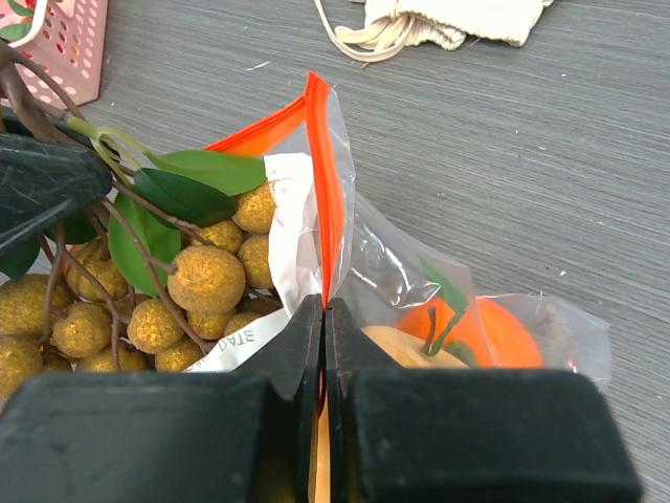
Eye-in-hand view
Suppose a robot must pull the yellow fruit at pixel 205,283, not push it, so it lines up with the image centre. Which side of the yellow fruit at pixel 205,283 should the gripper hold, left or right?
right
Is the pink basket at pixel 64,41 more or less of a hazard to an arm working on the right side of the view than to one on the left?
less
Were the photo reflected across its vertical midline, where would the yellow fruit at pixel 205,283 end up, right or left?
right
